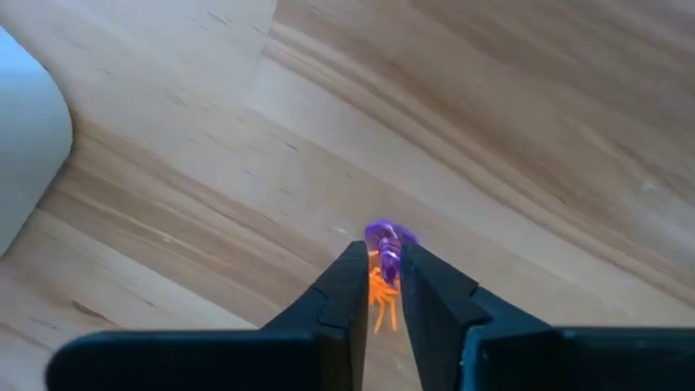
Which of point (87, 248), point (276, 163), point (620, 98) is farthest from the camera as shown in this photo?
point (87, 248)

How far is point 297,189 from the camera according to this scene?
12.5 centimetres

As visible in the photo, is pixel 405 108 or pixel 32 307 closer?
pixel 405 108

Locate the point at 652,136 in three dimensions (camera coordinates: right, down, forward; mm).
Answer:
(83, -16, 97)

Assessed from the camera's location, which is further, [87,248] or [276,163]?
[87,248]

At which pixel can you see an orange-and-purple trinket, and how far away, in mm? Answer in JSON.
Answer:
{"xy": [382, 261], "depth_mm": 127}

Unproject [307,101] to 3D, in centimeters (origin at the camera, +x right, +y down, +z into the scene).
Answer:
(-1.5, -3.0, 11.2)

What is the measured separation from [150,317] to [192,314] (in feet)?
0.081

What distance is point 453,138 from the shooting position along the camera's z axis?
0.108 m

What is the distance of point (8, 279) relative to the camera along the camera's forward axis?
0.175 metres

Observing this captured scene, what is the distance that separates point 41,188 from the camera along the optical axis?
0.145 m

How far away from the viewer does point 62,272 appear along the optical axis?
0.165 metres

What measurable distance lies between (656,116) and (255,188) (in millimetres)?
124

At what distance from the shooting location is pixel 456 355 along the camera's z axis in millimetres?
62

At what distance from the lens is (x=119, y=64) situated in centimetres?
12.0

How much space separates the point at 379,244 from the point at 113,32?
0.377 ft

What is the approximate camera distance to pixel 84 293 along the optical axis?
0.168 m

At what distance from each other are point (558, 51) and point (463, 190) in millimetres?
46
